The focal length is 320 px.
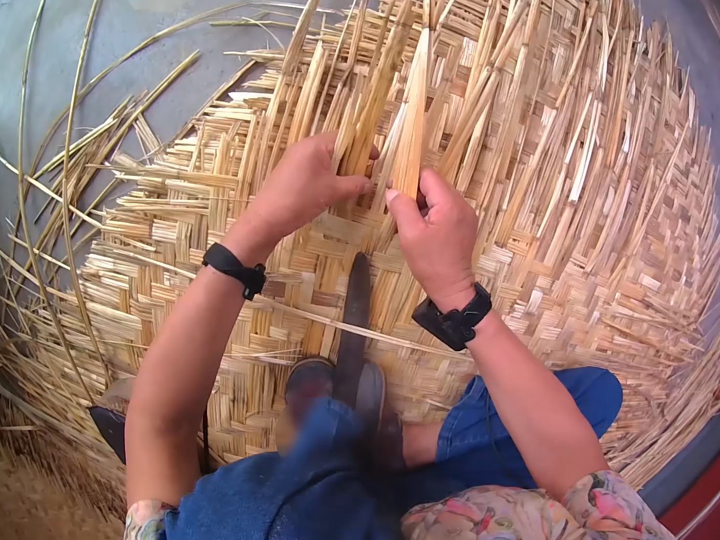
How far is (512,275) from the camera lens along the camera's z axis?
424 millimetres

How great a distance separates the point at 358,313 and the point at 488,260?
19.2 centimetres

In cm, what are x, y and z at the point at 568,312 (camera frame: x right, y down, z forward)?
(35.5, 7.2, 45.5)

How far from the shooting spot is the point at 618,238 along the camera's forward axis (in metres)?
0.41

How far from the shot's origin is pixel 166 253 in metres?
0.37

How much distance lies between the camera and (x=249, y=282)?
27.9 cm

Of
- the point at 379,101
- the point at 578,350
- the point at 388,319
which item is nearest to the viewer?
the point at 379,101

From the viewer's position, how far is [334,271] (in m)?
0.40

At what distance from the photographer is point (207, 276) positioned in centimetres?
24.9

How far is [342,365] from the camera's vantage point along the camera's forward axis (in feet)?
1.38

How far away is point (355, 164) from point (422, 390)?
35.9 cm

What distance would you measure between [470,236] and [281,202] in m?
0.18

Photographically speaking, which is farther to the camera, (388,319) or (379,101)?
(388,319)

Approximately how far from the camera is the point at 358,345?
1.356ft

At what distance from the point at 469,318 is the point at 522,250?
0.20m

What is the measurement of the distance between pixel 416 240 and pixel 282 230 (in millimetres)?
121

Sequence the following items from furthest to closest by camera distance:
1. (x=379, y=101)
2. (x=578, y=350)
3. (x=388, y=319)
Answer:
(x=578, y=350)
(x=388, y=319)
(x=379, y=101)

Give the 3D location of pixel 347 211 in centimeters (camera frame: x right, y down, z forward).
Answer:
(-1.4, -6.6, 35.5)

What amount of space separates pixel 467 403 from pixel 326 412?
268mm

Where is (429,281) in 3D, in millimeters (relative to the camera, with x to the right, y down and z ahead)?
(64, 11, 291)

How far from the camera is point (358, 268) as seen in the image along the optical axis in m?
0.39
